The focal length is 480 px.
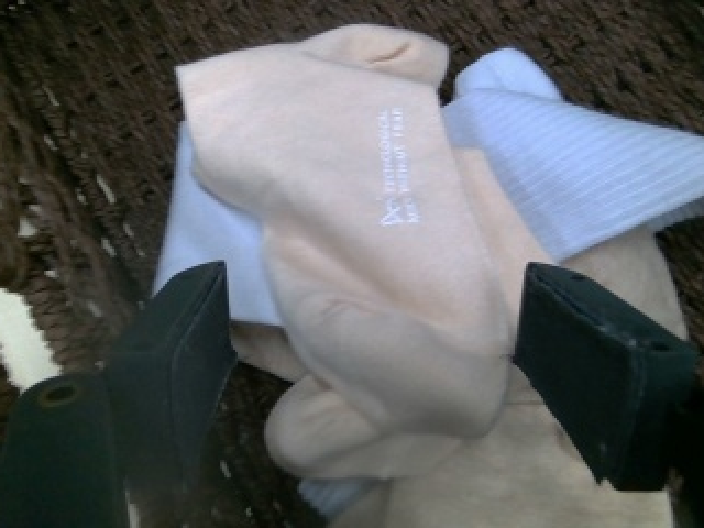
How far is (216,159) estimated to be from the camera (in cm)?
14.6

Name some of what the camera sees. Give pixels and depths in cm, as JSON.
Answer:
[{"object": "pale blue ribbed cloth", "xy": [592, 166], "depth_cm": 14.7}]

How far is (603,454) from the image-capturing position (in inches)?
2.94

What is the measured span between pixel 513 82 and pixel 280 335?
126 millimetres

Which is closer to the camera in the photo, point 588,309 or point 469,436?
point 588,309

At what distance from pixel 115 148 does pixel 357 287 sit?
134 millimetres

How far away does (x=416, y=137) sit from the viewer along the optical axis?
0.145 meters

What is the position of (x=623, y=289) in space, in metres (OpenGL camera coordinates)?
(0.083, -0.008, -0.149)

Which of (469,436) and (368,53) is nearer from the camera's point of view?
(469,436)

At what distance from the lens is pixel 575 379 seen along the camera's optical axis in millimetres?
81

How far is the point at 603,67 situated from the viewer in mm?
191

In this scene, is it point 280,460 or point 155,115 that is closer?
point 280,460

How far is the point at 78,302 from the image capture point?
5.54 inches

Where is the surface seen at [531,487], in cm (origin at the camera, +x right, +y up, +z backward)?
(5.7, -7.1, -15.5)

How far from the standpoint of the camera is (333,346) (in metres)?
0.129

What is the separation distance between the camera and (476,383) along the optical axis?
0.396 feet

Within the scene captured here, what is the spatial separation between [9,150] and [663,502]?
0.231m

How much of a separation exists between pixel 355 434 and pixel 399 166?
77 mm
